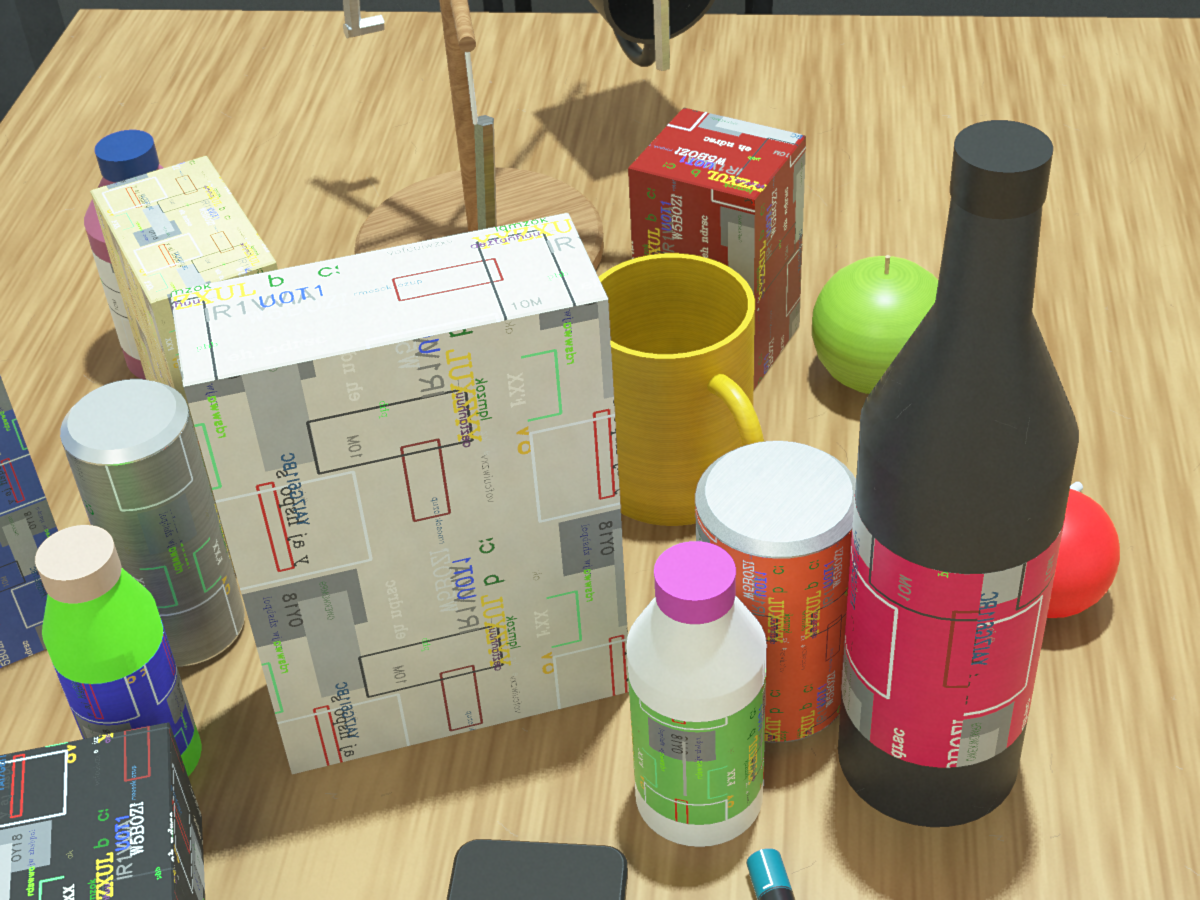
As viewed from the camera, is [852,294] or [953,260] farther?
[852,294]

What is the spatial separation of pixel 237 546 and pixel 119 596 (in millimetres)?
63

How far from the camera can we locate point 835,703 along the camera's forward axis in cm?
73.0

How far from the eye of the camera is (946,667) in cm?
63.3

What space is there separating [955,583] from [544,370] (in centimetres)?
16.6

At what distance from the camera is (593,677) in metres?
0.75

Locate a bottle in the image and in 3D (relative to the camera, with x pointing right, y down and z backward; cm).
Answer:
(110, 642), at (-19.2, 7.6, -67.1)

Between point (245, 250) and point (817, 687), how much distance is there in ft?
1.01

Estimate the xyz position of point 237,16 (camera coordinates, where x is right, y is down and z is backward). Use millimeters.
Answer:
(-266, -318, -1253)

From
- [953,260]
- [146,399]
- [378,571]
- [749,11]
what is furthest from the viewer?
[749,11]

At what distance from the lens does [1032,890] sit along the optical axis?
0.68 metres

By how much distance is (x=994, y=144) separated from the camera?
52.7 cm

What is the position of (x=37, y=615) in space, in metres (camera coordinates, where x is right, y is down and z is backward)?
(-0.258, 0.076, -0.783)

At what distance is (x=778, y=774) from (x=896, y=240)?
395 mm

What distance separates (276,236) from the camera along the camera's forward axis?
40.93 inches

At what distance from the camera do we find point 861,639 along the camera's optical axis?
2.150ft

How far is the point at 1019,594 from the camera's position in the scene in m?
0.61

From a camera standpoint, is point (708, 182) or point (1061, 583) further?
point (708, 182)
